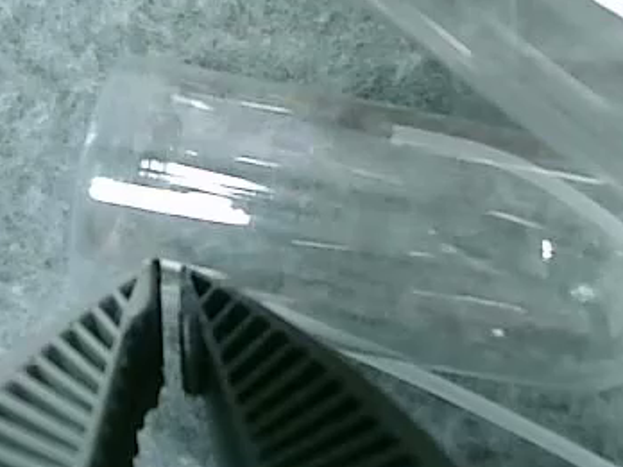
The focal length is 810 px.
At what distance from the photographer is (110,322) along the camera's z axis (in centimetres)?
11.1

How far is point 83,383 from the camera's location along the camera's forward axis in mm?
99

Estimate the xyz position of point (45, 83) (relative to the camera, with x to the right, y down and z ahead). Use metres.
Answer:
(-0.054, -0.031, 0.160)

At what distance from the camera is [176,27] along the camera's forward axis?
0.537 ft

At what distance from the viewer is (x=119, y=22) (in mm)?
163

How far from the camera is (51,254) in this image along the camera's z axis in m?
0.158

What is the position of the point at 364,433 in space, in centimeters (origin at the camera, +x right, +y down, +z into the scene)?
(0.6, 2.3, 9.5)

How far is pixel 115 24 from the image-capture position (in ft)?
0.533

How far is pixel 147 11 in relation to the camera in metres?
0.163

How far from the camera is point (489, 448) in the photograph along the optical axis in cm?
15.8

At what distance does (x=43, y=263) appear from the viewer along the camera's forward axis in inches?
6.20

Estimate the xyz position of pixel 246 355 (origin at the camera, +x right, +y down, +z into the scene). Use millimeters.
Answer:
(-9, 16, 108)

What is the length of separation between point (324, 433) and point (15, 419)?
0.035 metres
